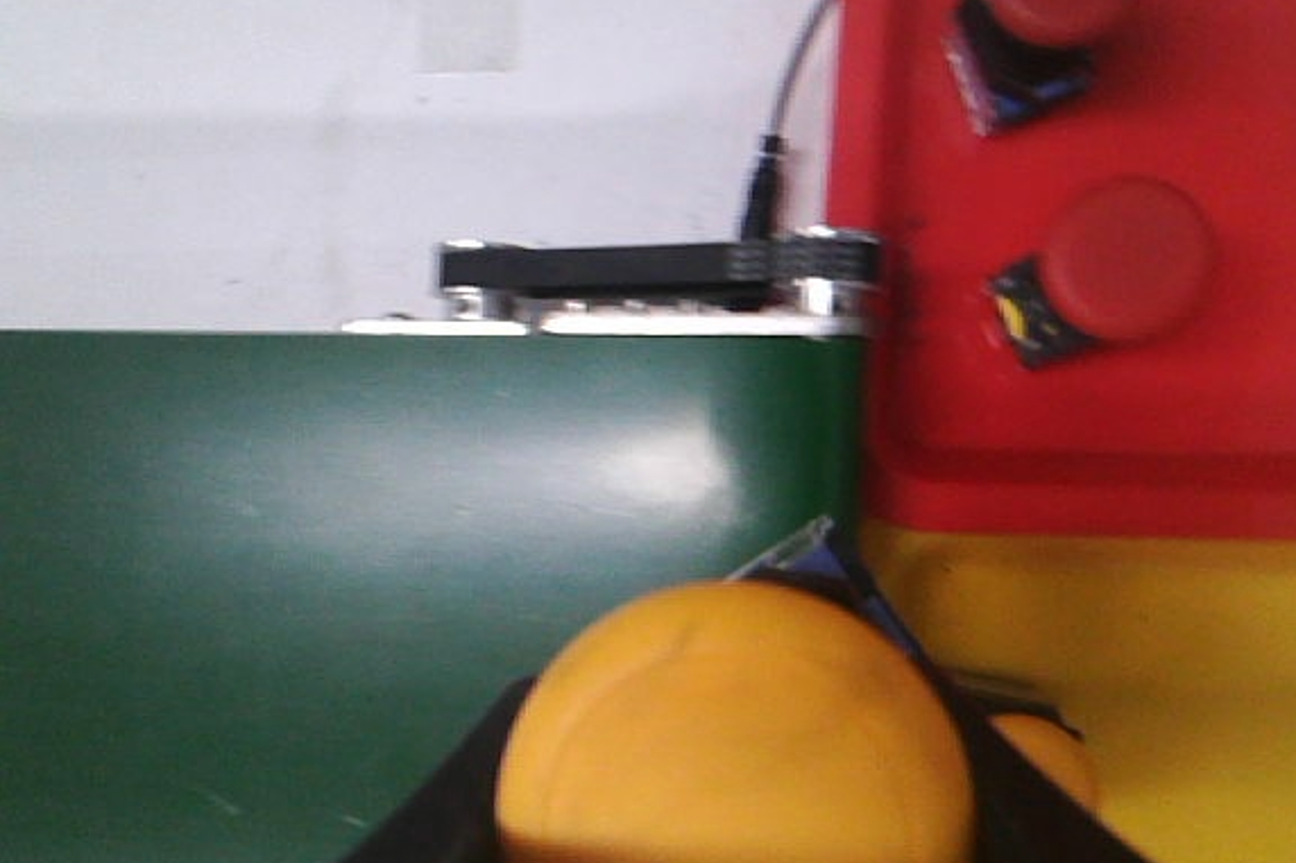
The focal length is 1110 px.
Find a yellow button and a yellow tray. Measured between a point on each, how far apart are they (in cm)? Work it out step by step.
Yellow button: at (735, 821), depth ≈ 8.2 cm
Yellow tray: at (1242, 732), depth ≈ 32.3 cm
Gap across the image ≈ 15.9 cm
Depth gap = 32.3 − 8.2 = 24.1 cm
Straight-line distance = √(gap across the image² + depth gap²) = √(15.9² + 24.1²) = 28.9 cm
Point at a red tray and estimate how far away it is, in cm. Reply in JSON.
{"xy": [1290, 422], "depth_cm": 32.0}
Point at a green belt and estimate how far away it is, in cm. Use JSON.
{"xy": [340, 594], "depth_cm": 27.2}
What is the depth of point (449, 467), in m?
0.270
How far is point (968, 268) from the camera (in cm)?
32.6
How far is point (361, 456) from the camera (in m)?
0.271
